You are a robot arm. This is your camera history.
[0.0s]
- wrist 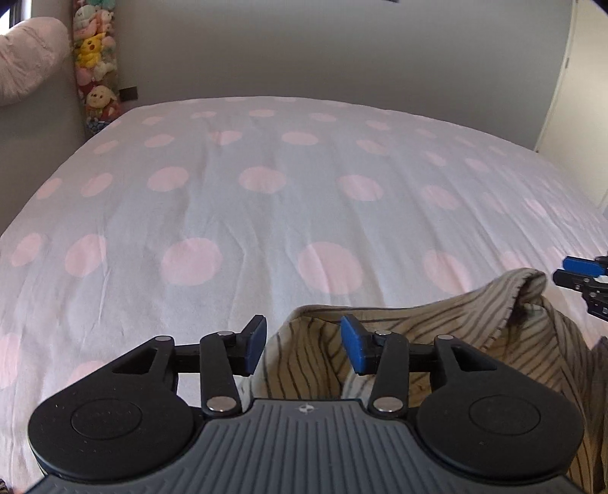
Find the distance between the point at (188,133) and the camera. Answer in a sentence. It's 0.497 m away.
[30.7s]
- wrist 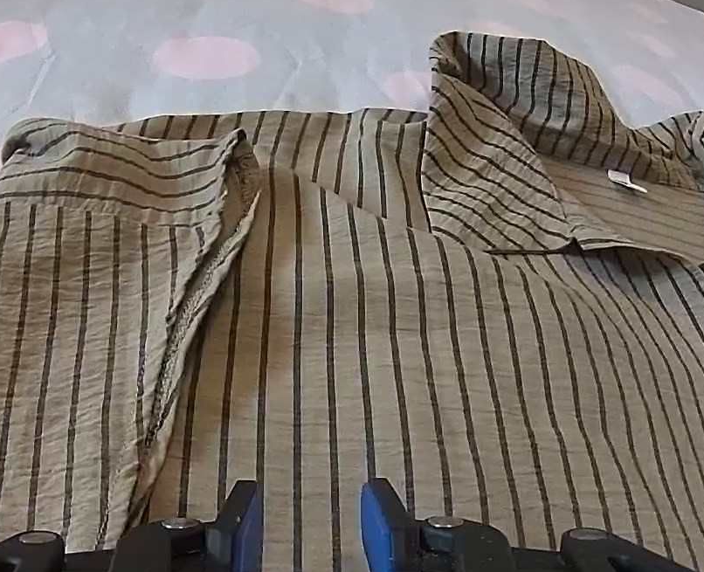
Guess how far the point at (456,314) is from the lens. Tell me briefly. 0.237 m.
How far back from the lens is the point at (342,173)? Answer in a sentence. It's 0.310 m away.
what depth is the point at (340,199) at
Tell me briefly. Somewhere near 0.271 m.
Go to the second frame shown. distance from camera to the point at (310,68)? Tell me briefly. 0.392 m.
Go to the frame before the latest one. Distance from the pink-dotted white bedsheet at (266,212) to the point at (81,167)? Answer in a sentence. That's roughly 0.417 m.
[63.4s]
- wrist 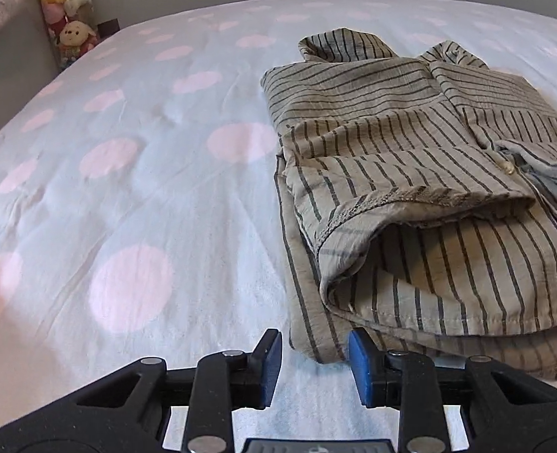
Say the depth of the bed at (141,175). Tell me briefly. About 0.341 m from the camera.
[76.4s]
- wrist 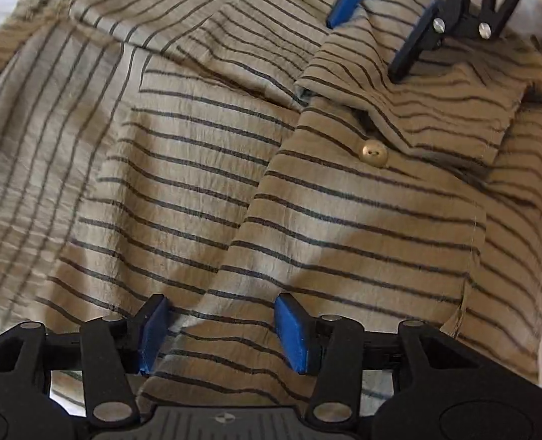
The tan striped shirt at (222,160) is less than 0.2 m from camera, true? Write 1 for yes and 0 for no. 1
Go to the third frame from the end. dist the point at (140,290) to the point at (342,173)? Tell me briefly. Best guess: 0.125 m.
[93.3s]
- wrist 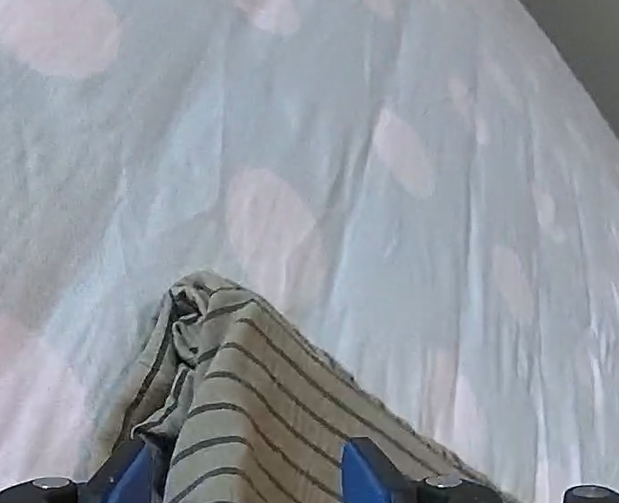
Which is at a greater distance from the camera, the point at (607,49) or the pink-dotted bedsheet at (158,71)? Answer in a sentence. The point at (607,49), it's more distant.
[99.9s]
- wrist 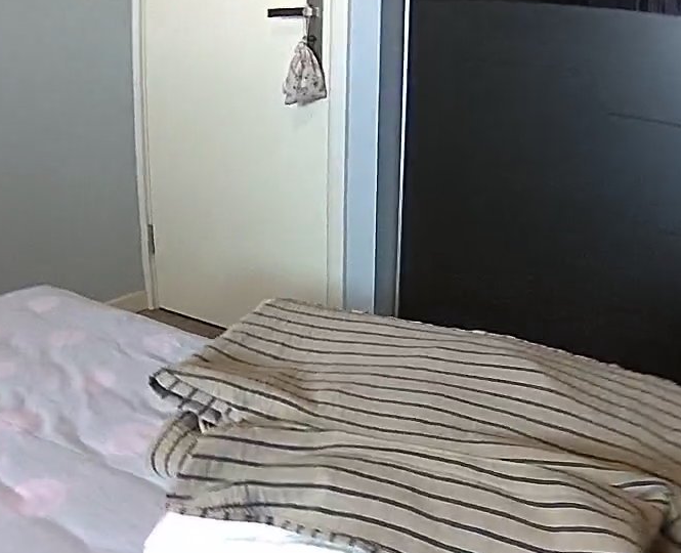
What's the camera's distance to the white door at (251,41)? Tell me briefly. Somewhere near 2.032 m.
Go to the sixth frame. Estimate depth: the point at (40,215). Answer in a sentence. It's about 2.179 m away.
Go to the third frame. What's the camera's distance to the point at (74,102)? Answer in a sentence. The point at (74,102) sits about 0.527 m away.
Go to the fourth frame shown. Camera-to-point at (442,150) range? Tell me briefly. Looks like 0.153 m.
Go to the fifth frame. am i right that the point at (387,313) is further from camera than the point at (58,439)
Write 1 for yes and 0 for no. 1
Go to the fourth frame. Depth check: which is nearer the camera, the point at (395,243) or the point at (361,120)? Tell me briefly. The point at (395,243), by the look of it.
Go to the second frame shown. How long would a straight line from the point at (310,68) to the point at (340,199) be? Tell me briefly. Just about 0.158 m.
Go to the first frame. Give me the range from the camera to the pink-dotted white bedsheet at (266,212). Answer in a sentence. I'd estimate 0.333 m.
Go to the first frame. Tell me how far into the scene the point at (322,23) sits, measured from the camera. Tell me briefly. Around 1.056 m.
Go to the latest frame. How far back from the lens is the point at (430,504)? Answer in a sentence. It's roughly 0.321 m from the lens.
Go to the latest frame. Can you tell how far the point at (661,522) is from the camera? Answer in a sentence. Its depth is about 0.305 m.
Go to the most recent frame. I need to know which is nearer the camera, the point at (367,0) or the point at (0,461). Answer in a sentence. The point at (0,461) is closer.
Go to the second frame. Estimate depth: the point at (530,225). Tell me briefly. Close to 0.301 m.
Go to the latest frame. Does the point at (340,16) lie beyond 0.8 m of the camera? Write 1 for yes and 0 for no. 1
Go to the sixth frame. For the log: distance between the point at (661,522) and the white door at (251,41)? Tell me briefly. Estimated: 1.924 m.
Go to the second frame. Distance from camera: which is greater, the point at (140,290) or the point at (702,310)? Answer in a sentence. The point at (702,310) is farther.
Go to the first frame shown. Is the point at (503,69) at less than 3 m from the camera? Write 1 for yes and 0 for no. 1
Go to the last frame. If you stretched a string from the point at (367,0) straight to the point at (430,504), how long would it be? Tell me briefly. Somewhere around 1.648 m.
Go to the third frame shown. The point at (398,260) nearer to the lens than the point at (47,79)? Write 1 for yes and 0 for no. 1
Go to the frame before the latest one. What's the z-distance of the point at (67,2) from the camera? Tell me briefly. About 0.280 m.
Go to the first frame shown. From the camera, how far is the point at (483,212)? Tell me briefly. Estimated at 0.408 m.
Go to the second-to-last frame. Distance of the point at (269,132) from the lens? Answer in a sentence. The point at (269,132) sits about 0.356 m away.
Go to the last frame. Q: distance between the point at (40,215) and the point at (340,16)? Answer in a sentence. That's roughly 1.051 m.
